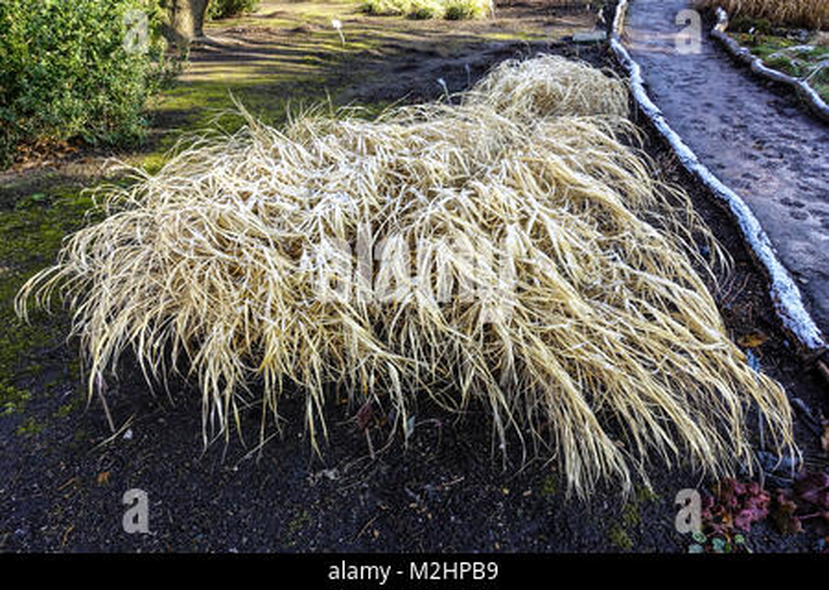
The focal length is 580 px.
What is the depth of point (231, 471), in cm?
101.9
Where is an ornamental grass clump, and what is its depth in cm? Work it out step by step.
Position in the image: (433, 279)
Edge pixels: (69, 240), (782, 389)
Apparent size = sqrt((782 - 69)^2 + (389 - 240)^2) = 728 px
Physical size: about 150.0 cm
Distance = focal length * physical size / apparent size = 580 * 150.0 / 728 = 119.5 cm
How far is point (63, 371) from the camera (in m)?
1.20
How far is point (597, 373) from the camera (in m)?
1.07
